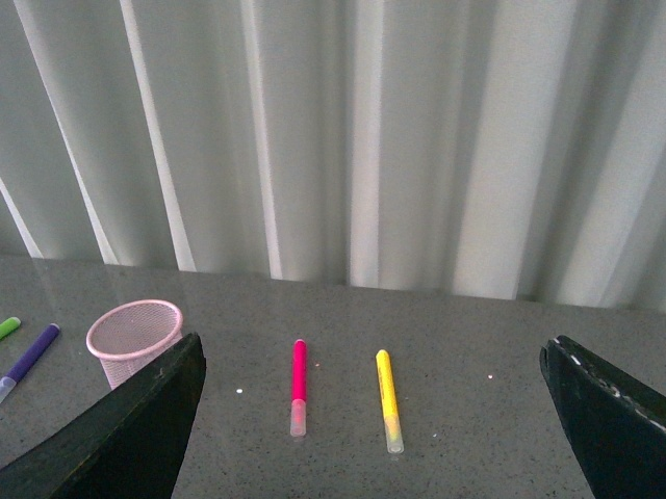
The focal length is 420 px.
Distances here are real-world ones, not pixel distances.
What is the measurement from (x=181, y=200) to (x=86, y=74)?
0.695ft

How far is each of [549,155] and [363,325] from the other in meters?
0.33

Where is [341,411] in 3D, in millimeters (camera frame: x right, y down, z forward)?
(9, 169, 446)

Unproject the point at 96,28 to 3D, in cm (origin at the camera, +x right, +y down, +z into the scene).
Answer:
(-32.0, -30.6, 55.4)

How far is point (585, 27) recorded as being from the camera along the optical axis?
465 millimetres

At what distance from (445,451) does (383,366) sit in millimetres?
116

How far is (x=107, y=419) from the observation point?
69mm

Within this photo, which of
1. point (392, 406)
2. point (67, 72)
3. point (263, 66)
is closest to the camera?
point (392, 406)

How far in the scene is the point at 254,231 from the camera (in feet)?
2.28

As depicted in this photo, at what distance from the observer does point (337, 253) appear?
67.6 cm

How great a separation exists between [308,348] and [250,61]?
0.37 metres

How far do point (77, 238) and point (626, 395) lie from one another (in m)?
0.86

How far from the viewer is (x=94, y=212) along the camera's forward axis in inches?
26.29

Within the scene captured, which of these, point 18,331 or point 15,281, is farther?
point 15,281

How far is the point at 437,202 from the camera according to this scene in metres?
0.60

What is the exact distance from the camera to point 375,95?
20.01 inches

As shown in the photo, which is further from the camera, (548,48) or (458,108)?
(458,108)

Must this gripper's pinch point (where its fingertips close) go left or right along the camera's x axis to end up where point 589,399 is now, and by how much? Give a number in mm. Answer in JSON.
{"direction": "right", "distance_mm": 44}

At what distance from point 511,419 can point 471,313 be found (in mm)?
183

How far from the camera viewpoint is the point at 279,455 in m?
0.40

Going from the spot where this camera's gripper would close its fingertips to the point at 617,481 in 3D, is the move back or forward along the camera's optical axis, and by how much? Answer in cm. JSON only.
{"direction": "back", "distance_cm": 2.3}

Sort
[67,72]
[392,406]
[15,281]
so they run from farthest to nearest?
[15,281], [67,72], [392,406]

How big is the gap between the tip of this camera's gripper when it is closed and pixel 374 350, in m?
0.44

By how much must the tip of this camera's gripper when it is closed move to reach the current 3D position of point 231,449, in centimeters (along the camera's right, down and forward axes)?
(-10.8, 17.1, 30.7)

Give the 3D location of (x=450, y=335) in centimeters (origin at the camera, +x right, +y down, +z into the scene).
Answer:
(15.6, 10.8, 55.3)

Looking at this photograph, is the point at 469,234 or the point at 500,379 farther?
the point at 469,234

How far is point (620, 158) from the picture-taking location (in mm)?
518
